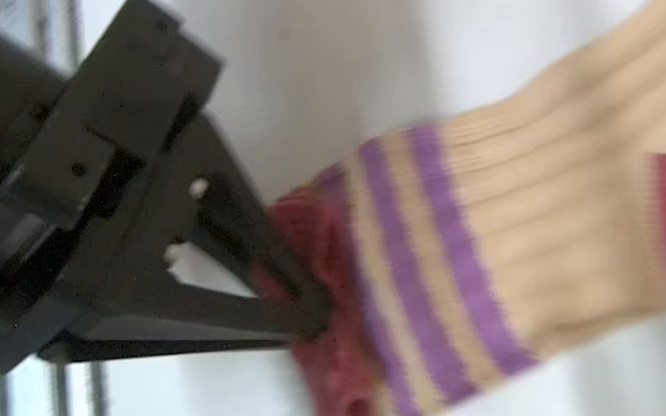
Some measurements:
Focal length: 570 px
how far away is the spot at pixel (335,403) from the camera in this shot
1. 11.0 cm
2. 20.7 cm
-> 2.
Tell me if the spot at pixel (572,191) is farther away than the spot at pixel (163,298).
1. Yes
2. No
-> 1.
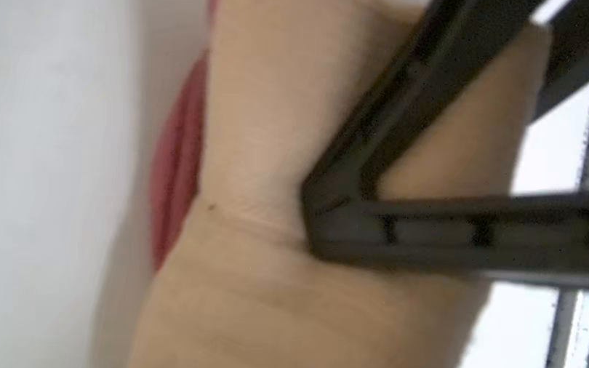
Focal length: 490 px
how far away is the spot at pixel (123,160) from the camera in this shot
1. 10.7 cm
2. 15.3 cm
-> 1.
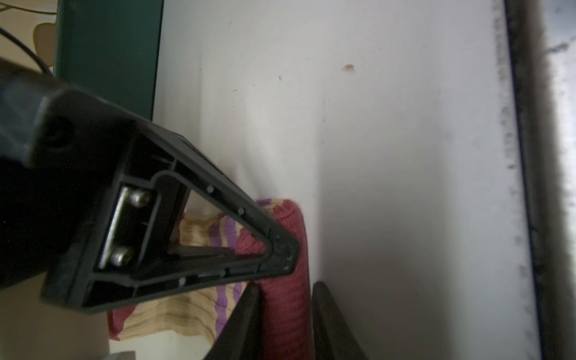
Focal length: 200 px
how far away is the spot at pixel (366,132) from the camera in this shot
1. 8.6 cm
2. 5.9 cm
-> 1.
